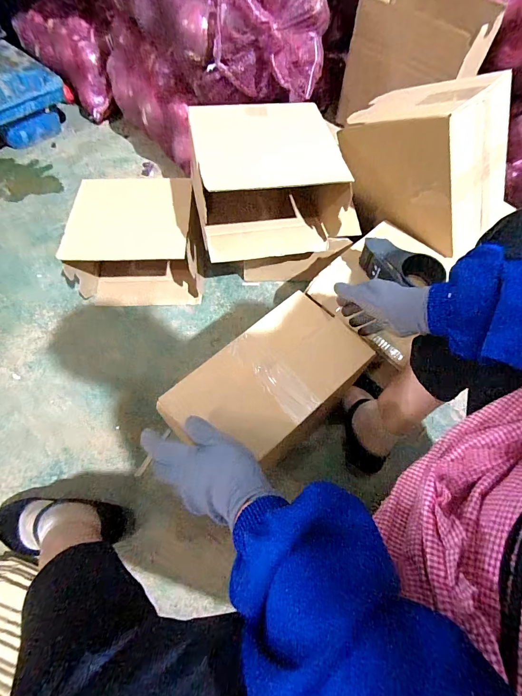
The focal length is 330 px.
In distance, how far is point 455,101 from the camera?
524 millimetres

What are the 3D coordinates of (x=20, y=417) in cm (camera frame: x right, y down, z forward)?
(-47.8, 13.8, 65.5)

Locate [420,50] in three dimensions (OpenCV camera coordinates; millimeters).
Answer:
(374, -695, 769)

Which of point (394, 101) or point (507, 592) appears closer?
point (507, 592)

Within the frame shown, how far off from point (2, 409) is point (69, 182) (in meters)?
0.778

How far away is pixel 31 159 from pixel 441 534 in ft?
4.829

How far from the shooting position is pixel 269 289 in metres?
0.824

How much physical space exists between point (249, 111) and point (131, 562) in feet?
2.819

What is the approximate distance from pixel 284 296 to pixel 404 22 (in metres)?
0.648

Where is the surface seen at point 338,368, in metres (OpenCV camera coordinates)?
(0.103, 0.027, 0.435)

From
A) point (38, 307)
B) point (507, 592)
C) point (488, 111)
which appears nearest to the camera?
point (507, 592)

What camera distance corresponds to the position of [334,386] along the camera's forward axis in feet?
1.386

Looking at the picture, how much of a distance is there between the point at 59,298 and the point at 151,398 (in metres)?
0.371

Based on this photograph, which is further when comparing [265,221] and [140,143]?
[140,143]

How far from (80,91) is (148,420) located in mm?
1270

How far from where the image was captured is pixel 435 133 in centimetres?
56.6

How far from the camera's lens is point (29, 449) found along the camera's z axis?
0.630m

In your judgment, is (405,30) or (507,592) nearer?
(507,592)

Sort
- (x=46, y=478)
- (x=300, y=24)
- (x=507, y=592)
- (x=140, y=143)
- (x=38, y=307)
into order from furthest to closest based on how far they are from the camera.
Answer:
1. (x=140, y=143)
2. (x=38, y=307)
3. (x=300, y=24)
4. (x=46, y=478)
5. (x=507, y=592)

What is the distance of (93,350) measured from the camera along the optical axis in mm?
744

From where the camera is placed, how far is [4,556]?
545mm

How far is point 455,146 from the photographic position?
1.818 feet

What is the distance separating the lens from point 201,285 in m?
0.812
